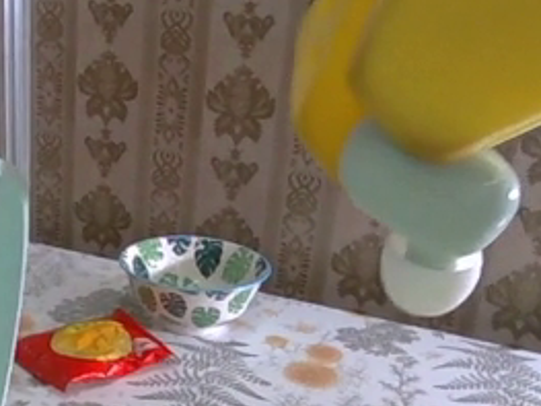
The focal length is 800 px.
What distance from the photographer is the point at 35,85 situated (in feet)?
2.75

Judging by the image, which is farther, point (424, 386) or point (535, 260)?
point (535, 260)

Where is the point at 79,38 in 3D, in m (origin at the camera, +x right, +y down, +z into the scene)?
(-0.193, -0.165, 0.811)

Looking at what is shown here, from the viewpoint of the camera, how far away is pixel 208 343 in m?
0.64

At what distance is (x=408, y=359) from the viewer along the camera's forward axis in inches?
25.79

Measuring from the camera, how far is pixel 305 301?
0.81 metres

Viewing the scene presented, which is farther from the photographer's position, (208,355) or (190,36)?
(190,36)

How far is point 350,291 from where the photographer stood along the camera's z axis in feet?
2.59

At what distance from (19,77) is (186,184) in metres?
0.21

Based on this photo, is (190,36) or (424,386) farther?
(190,36)

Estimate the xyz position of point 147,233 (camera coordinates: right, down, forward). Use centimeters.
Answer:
(-13.1, 3.2, 84.1)

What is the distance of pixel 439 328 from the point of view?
0.77 meters

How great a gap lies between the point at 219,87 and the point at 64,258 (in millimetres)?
224

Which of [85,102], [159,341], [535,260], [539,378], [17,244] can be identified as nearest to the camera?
[17,244]

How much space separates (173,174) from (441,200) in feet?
2.40

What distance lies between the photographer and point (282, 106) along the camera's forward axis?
768 mm

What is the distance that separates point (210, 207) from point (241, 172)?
0.163 ft

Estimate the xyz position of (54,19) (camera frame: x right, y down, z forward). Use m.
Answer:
(-0.220, -0.186, 0.815)

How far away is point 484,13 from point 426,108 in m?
0.01

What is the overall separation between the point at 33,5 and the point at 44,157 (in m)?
0.16

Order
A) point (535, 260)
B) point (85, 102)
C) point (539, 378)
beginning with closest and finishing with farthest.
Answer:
point (539, 378) < point (535, 260) < point (85, 102)

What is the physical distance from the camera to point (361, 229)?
0.77m

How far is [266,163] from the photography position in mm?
784
